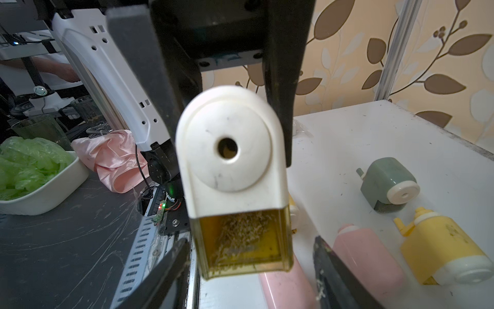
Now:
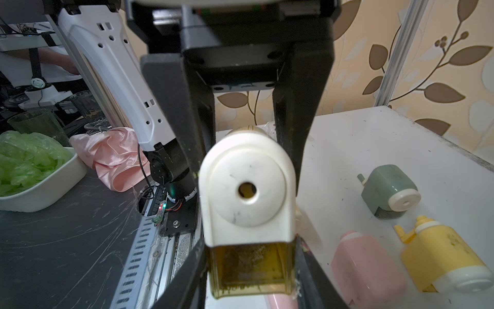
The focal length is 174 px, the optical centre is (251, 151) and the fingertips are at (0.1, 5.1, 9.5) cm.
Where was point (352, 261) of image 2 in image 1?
[349, 253]
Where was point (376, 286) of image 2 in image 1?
[373, 277]
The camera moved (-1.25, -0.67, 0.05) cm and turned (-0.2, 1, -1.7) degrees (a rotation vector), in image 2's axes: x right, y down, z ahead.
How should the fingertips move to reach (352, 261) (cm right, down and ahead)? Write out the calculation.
Same point in image 1: (349, 253)
Lens distortion: small
Without the rotation = (349, 253) rotated by (0.2, -1, 1.7) degrees = (342, 254)
Disparity in x = 342 - 352 = -10 px
Pixels from centre = 342 - 251 = 91 px
Depth = (focal length × move right - pixels from centre × move ahead) / disparity = (174 × (-1.25) - 91 × 0.05) / (-10) = (-217.5 - 4.55) / (-10) = -222.05 / (-10) = 22.2 cm
Right of the camera ≈ 12.9 cm
Down from the camera ≈ 13.1 cm
Offset = (right, down, depth) - fingertips = (12.9, 13.1, 22.2) - (0.1, 5.1, 9.5) = (12.8, 8.0, 12.7) cm
Between the fingers? no
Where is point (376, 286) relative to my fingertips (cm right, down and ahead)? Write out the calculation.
Same point in image 1: (373, 277)
Lens distortion: small
Without the rotation = (373, 277) rotated by (0.2, -1, 1.7) degrees = (365, 278)
Disparity in x = 365 - 376 = -11 px
Pixels from centre = 365 - 251 = 114 px
Depth = (focal length × move right - pixels from centre × move ahead) / disparity = (174 × (-1.25) - 114 × 0.05) / (-11) = (-217.5 - 5.7) / (-11) = -223.2 / (-11) = 20.3 cm
Right of the camera ≈ 14.6 cm
Down from the camera ≈ 14.7 cm
Offset = (right, down, depth) - fingertips = (14.6, 14.7, 20.3) - (0.1, 5.1, 9.5) = (14.5, 9.6, 10.8) cm
Between the fingers? no
